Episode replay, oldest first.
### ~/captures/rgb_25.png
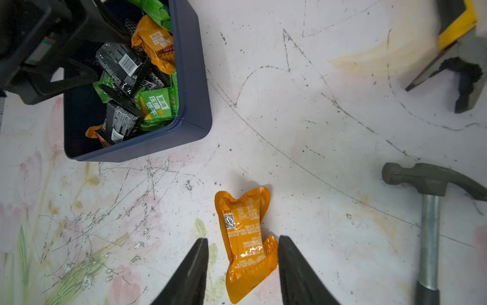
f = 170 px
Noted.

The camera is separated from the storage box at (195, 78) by twenty centimetres.
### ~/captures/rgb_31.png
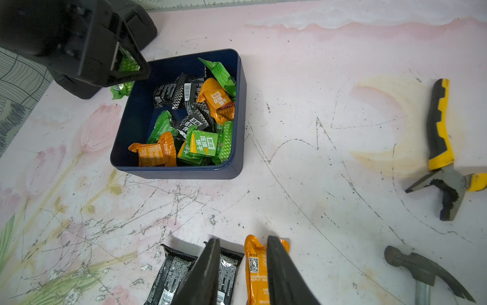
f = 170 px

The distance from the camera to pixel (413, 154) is twenty-two centimetres.
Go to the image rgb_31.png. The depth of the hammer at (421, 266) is seventeen centimetres.
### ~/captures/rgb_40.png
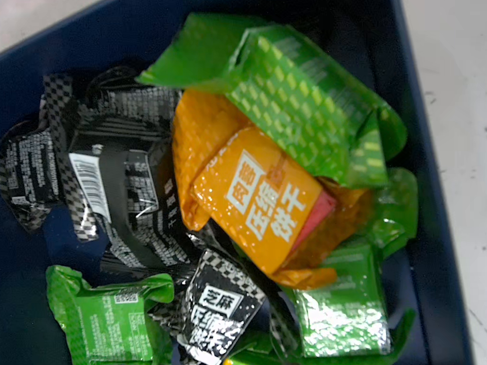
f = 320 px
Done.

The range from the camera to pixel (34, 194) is fifteen centimetres.
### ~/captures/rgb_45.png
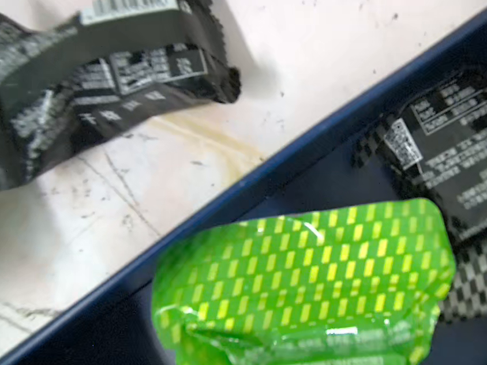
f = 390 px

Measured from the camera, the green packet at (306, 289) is eight centimetres away.
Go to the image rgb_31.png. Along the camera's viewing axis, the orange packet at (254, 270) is nineteen centimetres out.
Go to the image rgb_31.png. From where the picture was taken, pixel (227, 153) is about twenty-three centimetres away.
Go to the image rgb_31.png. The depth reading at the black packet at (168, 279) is twenty-one centimetres.
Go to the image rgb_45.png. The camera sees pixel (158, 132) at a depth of fifteen centimetres.
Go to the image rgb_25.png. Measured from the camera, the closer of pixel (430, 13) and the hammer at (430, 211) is the hammer at (430, 211).
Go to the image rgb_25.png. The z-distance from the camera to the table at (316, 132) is eighteen centimetres.
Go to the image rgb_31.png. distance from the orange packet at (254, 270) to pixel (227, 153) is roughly thirteen centimetres
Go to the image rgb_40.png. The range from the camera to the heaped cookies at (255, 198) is ten centimetres.
